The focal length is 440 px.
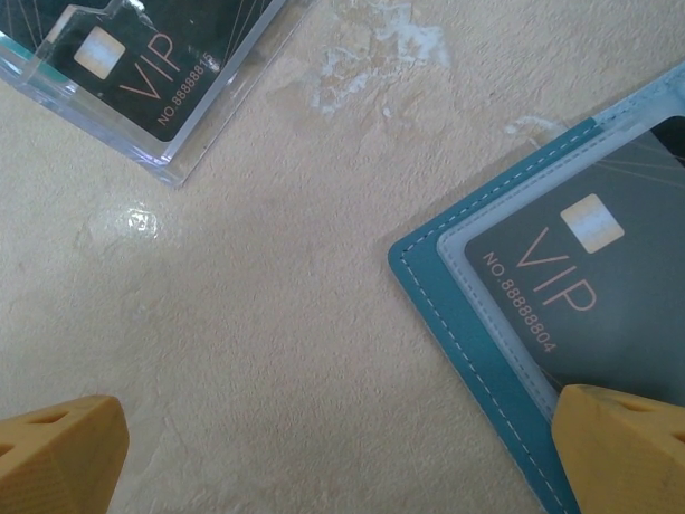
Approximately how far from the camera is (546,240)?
0.327 ft

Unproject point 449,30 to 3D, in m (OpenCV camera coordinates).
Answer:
(0.030, -0.064, 0.122)

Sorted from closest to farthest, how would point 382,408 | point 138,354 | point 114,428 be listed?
point 114,428, point 382,408, point 138,354

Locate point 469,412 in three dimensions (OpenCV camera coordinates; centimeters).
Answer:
(3.1, 3.7, 10.5)

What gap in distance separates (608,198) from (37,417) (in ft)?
0.412

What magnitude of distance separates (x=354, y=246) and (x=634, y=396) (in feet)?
0.230

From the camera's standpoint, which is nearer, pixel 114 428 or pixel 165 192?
pixel 114 428

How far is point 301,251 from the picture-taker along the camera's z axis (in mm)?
123

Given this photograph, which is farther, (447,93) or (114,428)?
(447,93)

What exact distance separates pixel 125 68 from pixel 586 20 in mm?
122

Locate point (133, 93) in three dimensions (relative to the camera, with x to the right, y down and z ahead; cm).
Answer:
(-5.8, -4.6, 11.8)

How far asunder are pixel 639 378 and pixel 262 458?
0.092 meters

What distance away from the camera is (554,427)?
9.6cm

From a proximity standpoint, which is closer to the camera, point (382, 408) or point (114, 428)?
point (114, 428)

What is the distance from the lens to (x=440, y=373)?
0.108 metres

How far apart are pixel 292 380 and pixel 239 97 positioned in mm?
88

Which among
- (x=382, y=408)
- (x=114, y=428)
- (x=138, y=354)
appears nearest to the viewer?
(x=114, y=428)

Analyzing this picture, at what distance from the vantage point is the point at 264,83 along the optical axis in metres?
0.135

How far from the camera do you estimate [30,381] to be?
14.2 centimetres

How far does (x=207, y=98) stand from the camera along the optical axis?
13.1cm

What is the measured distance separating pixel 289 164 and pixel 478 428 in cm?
8.7

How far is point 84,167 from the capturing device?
0.492ft

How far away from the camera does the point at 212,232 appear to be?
0.433ft
